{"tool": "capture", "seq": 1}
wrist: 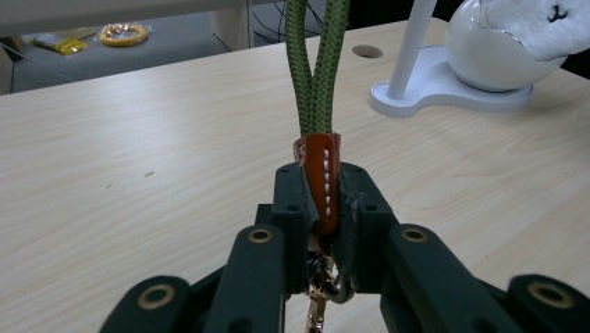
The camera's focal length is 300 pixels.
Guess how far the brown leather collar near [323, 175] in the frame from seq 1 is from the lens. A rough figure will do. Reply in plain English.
The distance from the camera to the brown leather collar near [323, 175] in the frame from seq 1 is 4 in.
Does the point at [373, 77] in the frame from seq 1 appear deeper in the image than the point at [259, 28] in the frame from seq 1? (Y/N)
N.
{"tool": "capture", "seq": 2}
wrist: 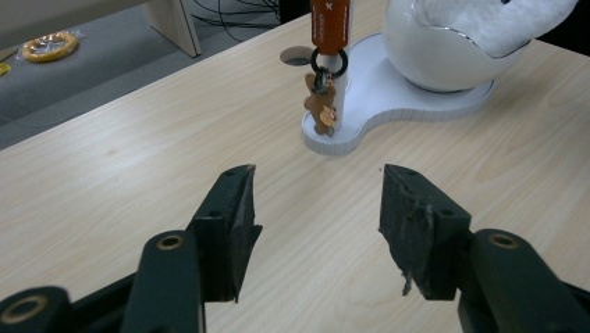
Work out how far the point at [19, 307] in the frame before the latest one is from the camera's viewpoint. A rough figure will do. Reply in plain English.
The photo places the point at [19, 307] in the frame before the latest one at a depth of 7 in.
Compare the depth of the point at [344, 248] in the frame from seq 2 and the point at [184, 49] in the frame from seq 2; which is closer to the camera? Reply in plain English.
Of the point at [184, 49] in the frame from seq 2 and the point at [344, 248] in the frame from seq 2, the one nearer the lens is the point at [344, 248] in the frame from seq 2.
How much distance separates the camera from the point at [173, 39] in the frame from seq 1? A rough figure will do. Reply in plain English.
In camera coordinates, the point at [173, 39] in the frame from seq 1 has a depth of 75 in.
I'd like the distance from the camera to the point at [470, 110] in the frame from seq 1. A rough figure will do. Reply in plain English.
The distance from the camera to the point at [470, 110] in the frame from seq 1 comes out to 15 in.
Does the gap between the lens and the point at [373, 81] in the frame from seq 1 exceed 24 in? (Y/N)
N.
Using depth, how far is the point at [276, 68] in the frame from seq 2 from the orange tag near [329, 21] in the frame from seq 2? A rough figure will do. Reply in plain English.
The Euclidean distance from the point at [276, 68] in the frame from seq 2 to the orange tag near [329, 21] in the frame from seq 2 measures 7 in.
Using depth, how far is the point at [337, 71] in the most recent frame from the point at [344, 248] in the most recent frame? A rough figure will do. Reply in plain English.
The straight-line distance between the point at [337, 71] in the most recent frame and the point at [344, 248] in the most recent frame is 5 in.
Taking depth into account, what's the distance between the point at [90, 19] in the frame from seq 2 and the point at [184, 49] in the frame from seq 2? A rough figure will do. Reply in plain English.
The point at [90, 19] in the frame from seq 2 and the point at [184, 49] in the frame from seq 2 sit about 19 in from each other.
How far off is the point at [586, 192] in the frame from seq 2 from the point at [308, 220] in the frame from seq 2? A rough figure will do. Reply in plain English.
The estimated distance from the point at [586, 192] in the frame from seq 2 to the point at [308, 220] in the frame from seq 2 is 9 in.
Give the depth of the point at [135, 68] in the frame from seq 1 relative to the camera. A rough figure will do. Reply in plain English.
The range from the camera to the point at [135, 68] in the frame from seq 1 is 64 in.
